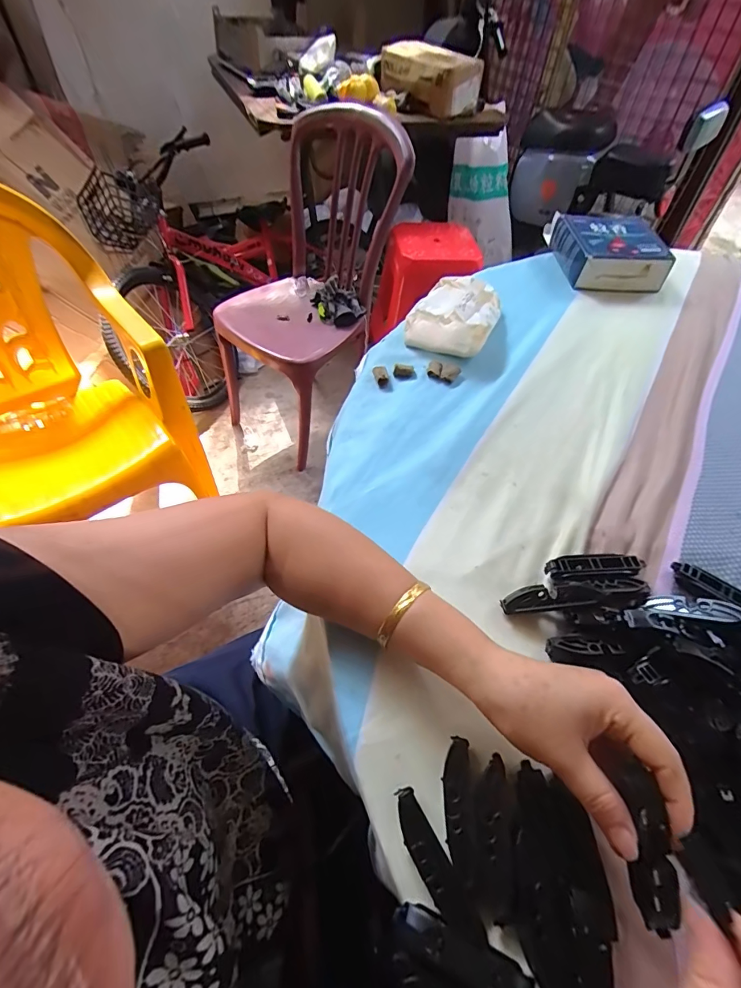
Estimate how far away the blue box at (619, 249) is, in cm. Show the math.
Opposite edges: (553, 253), (674, 255)
Real span ≈ 19.1 cm
Apparent span = √((674 − 553)² + (255 − 253)²) = 121 px
Focal length ≈ 430 px
Depth = focal length × real span ÷ apparent span = 430 × 19.1 ÷ 121 = 67.9 cm
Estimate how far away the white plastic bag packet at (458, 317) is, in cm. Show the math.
Opposite edges: (405, 317), (500, 317)
Real span ≈ 12.4 cm
Apparent span = 500 − 405 = 95 px
Depth = focal length × real span ÷ apparent span = 430 × 12.4 ÷ 95 = 56.1 cm
